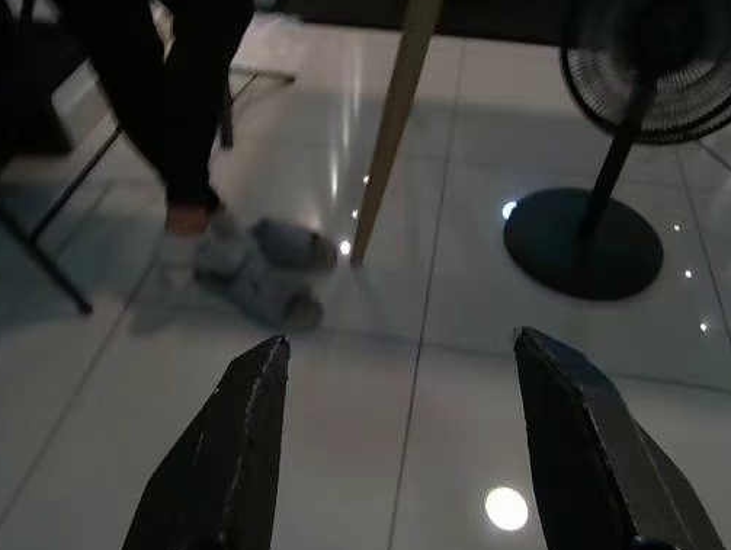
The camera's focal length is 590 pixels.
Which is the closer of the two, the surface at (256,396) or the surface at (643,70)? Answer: The surface at (256,396)
